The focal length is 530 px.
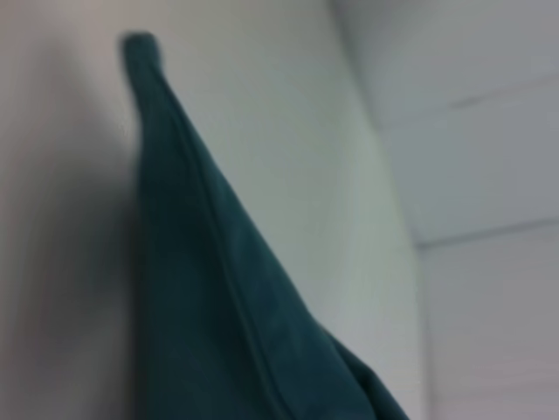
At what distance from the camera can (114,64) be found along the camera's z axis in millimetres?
302

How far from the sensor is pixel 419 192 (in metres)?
1.153

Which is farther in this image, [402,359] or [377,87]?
[377,87]

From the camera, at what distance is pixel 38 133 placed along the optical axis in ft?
0.780

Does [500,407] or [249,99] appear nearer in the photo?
[249,99]

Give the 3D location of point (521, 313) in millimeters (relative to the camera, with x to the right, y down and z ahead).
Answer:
(498, 201, 1079)

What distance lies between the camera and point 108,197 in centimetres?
27.4

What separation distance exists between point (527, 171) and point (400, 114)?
0.296 meters

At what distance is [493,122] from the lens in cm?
102.6

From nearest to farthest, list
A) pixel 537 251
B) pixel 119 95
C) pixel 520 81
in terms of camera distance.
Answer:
pixel 119 95 → pixel 520 81 → pixel 537 251

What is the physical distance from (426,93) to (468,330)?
49.4 centimetres

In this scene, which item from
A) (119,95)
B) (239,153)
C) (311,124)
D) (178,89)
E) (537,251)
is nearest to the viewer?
(119,95)

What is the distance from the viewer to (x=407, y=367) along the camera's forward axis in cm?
83.1

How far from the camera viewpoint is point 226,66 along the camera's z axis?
0.442 meters

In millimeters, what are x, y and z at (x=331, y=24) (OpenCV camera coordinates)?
(91, -298, 842)

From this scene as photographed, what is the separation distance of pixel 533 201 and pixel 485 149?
18.1 cm

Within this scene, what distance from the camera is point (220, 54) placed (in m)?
0.436

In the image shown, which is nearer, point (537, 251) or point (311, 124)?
point (311, 124)

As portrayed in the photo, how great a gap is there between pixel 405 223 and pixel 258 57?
0.640 meters

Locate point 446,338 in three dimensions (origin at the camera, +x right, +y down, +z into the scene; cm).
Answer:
(36.2, 26.0, 112.1)

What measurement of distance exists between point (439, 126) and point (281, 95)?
1.912 feet

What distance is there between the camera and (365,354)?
631 millimetres

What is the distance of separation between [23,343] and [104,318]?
4.6 centimetres
